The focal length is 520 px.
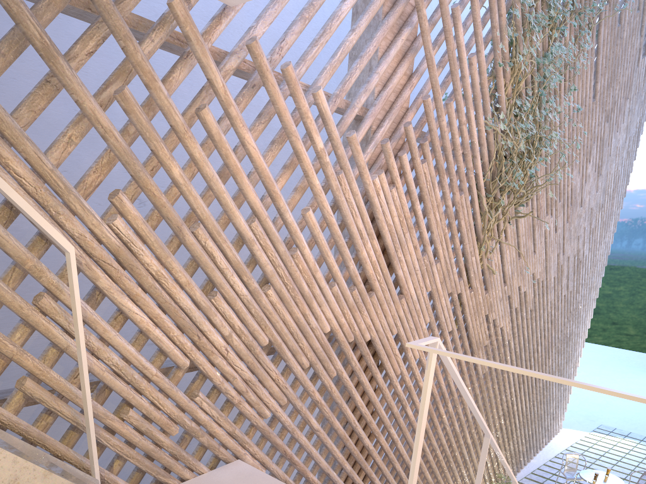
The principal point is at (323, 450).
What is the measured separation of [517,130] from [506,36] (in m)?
0.38

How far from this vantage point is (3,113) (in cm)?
90

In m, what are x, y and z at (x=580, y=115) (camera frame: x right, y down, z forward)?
(1.73, -2.25, 3.47)

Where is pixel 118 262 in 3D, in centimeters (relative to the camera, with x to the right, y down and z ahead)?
(-48, -44, 121)

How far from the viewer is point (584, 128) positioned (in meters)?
3.62

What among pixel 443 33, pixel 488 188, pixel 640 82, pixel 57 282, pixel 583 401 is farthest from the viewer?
pixel 583 401

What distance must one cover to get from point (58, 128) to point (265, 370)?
5.82ft

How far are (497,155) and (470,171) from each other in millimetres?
270

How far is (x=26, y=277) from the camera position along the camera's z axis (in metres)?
2.50

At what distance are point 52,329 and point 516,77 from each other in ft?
8.50

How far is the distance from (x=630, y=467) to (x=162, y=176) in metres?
5.16

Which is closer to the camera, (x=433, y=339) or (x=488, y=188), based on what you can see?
(x=433, y=339)

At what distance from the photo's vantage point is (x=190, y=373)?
11.0 feet

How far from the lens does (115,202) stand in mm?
1107

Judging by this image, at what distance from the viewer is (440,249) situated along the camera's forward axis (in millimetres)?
2370

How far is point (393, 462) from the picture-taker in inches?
104

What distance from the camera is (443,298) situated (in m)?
2.54

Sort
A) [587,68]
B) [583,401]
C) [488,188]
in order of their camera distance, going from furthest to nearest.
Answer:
1. [583,401]
2. [587,68]
3. [488,188]

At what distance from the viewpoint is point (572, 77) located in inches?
120

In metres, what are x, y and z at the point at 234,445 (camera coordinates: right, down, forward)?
(-0.28, -0.01, 1.63)

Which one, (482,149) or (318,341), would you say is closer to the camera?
(318,341)

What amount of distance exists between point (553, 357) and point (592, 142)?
1.76 meters

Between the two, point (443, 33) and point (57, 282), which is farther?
point (443, 33)
